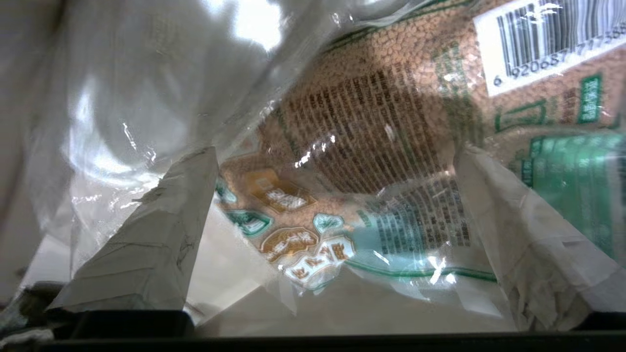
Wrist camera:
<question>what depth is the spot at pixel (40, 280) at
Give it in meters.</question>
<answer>0.344</answer>
